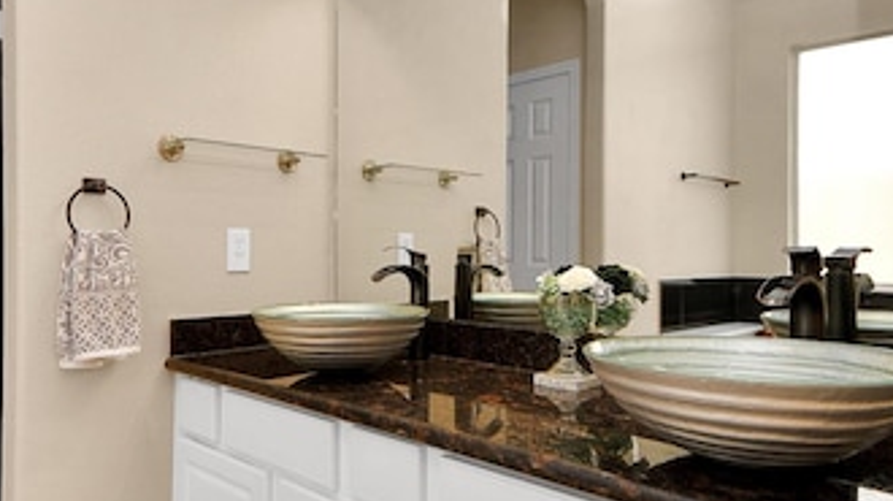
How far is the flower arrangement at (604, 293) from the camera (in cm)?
153.6
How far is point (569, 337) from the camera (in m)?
1.52
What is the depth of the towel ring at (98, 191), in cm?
180.1
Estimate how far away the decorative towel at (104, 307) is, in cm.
174.2
